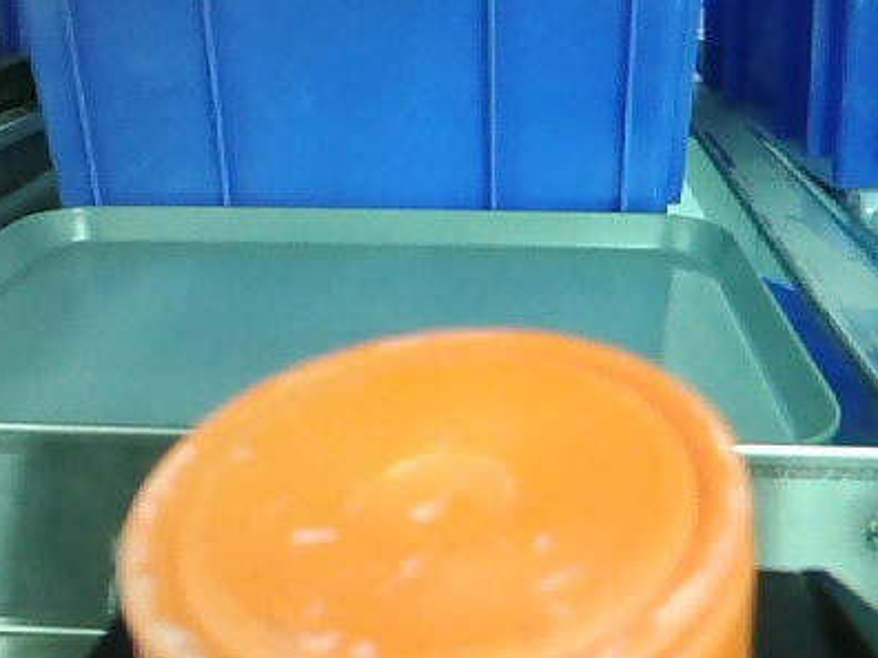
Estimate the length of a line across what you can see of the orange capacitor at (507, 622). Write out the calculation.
Physical size ≈ 4.3 cm
Edges: (127, 622), (752, 622)
Apparent size = 752 − 127 = 625 px
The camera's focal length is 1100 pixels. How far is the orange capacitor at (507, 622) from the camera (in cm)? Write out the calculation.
Distance from the camera = focal length × physical size ÷ apparent size = 1100 × 4.3 ÷ 625 = 7.6 cm
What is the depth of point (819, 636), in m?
0.106
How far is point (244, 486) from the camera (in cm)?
8.5
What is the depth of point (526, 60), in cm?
54.3
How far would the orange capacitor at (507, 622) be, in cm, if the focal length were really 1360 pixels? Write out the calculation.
Distance from the camera = focal length × physical size ÷ apparent size = 1360 × 4.3 ÷ 625 = 9.4 cm
